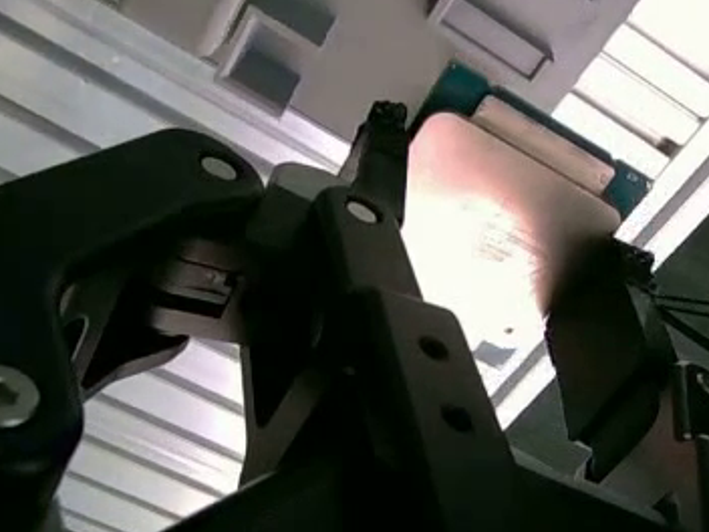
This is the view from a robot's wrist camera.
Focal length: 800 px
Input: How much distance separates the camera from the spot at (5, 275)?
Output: 7.9 cm
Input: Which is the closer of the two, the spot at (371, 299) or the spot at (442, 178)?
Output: the spot at (371, 299)
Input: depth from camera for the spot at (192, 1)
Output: 22.3 cm
